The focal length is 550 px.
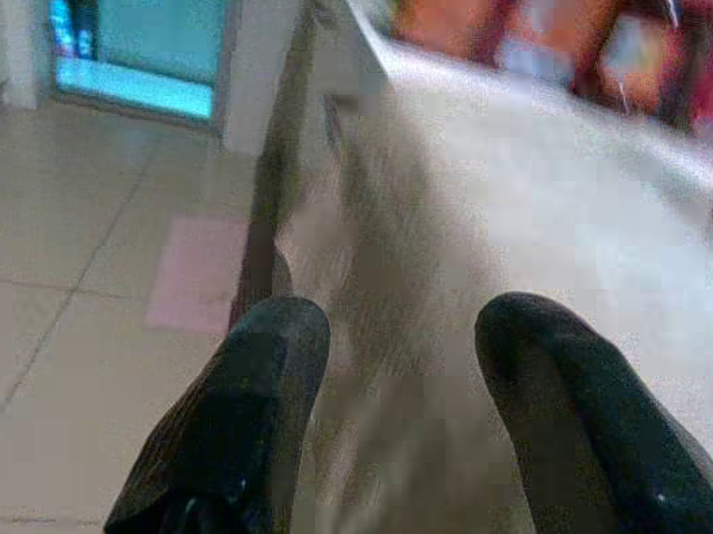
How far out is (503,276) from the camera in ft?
0.558

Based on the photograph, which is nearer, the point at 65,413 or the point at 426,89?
the point at 426,89

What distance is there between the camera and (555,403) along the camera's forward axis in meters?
0.072

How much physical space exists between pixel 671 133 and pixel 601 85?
7.7cm

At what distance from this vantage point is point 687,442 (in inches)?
2.45

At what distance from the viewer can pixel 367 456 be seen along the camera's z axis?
8.19 inches

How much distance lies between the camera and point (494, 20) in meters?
0.448

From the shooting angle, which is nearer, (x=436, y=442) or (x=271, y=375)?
(x=271, y=375)

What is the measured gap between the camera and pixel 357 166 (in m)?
0.351

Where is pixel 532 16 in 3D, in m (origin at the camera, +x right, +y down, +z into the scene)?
(0.144, -0.205, 0.445)

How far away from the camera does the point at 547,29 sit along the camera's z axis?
451 mm

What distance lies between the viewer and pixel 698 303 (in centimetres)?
18.5

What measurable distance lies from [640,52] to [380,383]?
0.369 m

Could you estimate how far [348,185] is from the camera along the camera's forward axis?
0.359m

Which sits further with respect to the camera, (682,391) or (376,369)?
(376,369)

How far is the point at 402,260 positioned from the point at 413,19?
0.301 meters

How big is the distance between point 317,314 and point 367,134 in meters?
0.272

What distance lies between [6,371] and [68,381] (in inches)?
3.77

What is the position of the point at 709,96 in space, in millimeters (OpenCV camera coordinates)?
(280, -135, 428)

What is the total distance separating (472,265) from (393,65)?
268 mm

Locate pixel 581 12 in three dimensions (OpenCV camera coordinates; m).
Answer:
(0.184, -0.208, 0.443)

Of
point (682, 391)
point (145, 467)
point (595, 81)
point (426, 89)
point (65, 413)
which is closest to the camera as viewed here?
point (145, 467)

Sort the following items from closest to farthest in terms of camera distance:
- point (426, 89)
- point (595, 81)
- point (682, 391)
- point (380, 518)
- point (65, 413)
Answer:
1. point (682, 391)
2. point (380, 518)
3. point (426, 89)
4. point (595, 81)
5. point (65, 413)
